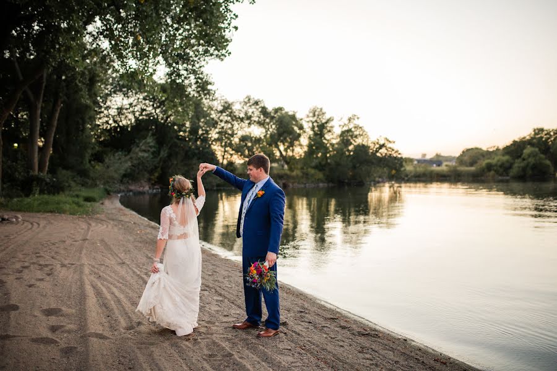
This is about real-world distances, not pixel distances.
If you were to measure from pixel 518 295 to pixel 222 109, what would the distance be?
213ft

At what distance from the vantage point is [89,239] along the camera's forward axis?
1233 centimetres

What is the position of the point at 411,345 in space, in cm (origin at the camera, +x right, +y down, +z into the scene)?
(190, 230, 583)

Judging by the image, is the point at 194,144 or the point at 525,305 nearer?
the point at 525,305

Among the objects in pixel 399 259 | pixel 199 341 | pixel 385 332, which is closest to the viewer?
pixel 199 341

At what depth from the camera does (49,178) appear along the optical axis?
23.6 metres

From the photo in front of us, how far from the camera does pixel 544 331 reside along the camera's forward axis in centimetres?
719

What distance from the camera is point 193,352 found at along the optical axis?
15.4 ft

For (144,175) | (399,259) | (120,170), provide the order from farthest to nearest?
1. (144,175)
2. (120,170)
3. (399,259)

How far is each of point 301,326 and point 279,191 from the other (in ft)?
7.34

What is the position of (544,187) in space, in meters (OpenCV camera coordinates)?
(37.42, 0.22, 57.25)

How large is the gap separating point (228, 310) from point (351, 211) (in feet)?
80.6

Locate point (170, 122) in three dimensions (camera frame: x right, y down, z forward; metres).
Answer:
(-15.08, -8.86, 56.94)

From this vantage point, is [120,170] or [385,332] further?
[120,170]

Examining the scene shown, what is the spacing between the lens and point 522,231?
1908 centimetres

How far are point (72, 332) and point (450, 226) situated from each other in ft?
67.1

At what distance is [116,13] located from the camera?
48.5 ft

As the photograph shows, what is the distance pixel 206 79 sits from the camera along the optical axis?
22406 millimetres

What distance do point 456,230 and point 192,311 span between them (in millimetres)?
17666

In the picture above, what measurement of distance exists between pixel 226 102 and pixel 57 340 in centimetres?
6867

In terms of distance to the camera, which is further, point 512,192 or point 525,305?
point 512,192

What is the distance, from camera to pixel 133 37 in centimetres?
1547

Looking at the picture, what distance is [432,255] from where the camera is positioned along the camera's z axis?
14.4 metres
